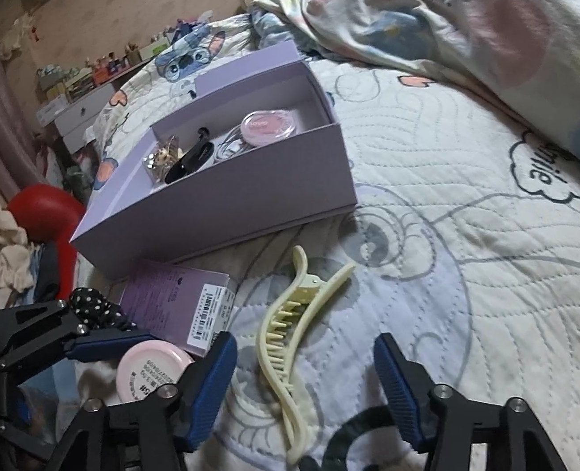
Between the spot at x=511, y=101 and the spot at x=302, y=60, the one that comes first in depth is the spot at x=511, y=101.
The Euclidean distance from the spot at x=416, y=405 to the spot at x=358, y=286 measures 9 cm.
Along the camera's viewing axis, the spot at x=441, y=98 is 25 cm out.
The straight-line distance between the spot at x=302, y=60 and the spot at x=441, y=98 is 17 cm.
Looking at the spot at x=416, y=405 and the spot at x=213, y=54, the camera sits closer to the spot at x=416, y=405.
